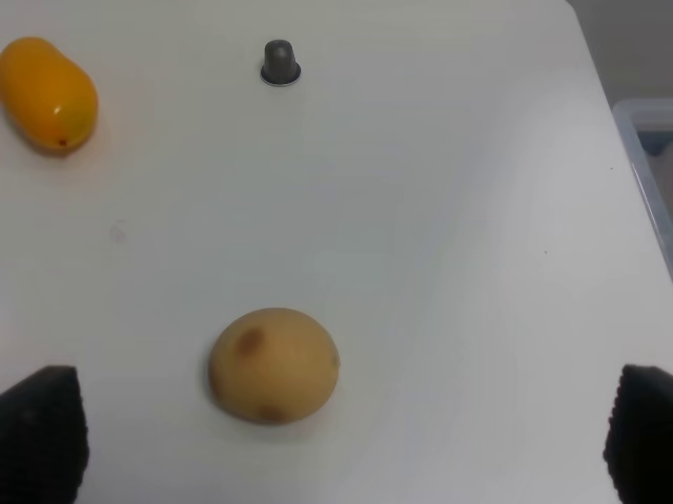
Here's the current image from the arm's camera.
**Fingertips to the potato at (274, 363), what's the distance, in mm?**
approx 233 mm

